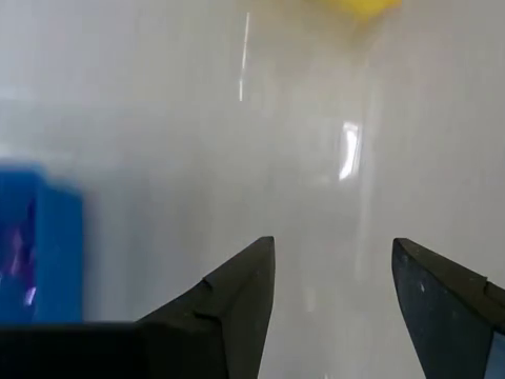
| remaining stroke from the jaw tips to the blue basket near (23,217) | 4 inches. |
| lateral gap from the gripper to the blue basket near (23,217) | Left: 8 inches. |
